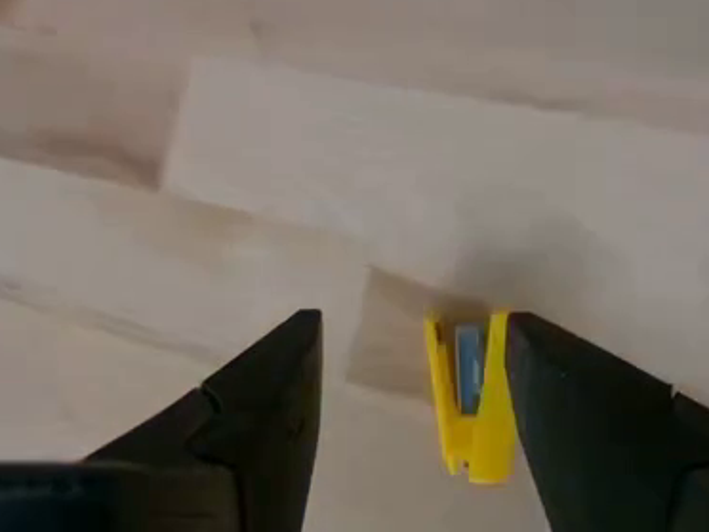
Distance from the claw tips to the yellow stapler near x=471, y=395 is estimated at 43 millimetres.
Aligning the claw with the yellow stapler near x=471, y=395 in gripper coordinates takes 15 millimetres to the right and 28 millimetres down.
